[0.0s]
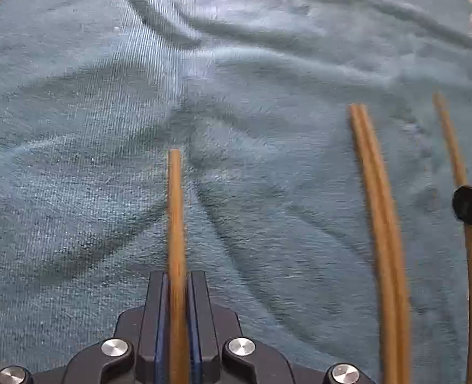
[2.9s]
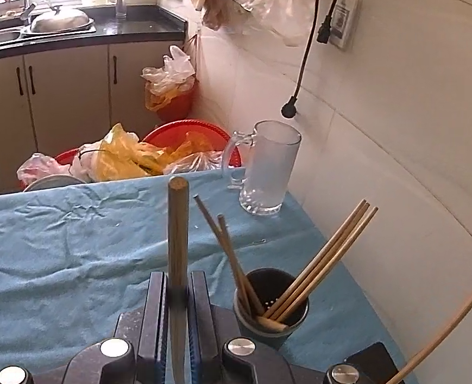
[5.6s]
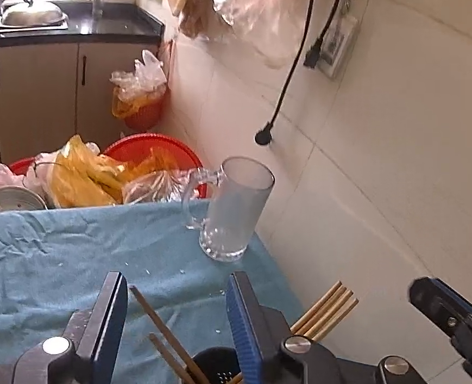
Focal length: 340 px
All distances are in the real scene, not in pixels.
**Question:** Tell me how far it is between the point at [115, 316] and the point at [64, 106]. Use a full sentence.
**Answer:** The real-world distance between the point at [115, 316] and the point at [64, 106] is approximately 139 cm.

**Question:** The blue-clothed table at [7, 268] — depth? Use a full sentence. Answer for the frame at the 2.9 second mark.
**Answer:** Measured from the camera, the blue-clothed table at [7, 268] is 39 cm away.

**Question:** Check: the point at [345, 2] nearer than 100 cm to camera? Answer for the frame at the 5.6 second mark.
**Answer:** Yes.

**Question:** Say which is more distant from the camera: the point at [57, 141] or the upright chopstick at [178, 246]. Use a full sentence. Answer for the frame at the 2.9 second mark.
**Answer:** Measured from the camera, the farther of the point at [57, 141] and the upright chopstick at [178, 246] is the point at [57, 141].

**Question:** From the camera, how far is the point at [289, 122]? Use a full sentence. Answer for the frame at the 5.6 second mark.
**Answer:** From where the picture was taken, the point at [289, 122] is about 67 cm away.

